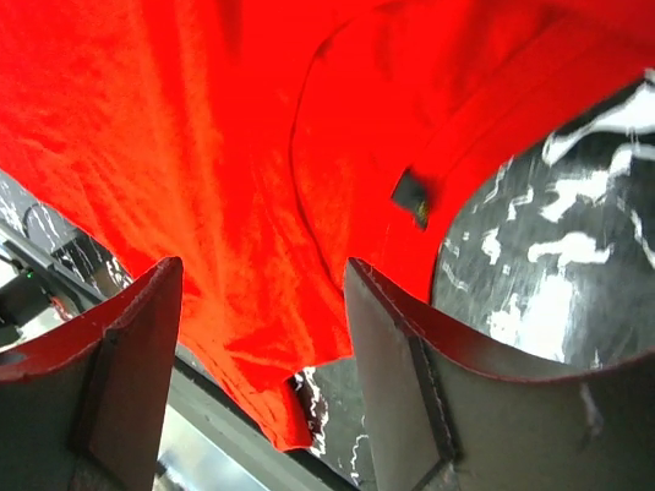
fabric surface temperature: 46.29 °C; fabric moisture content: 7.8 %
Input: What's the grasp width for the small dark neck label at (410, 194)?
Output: I'd estimate 0.016 m.
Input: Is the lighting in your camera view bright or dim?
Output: Bright, with some glare
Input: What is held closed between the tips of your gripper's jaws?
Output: Nothing; the jaws are open
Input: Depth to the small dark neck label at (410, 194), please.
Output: 0.171 m, roughly.
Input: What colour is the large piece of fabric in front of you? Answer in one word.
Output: Red
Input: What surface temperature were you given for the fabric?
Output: 46.29 °C
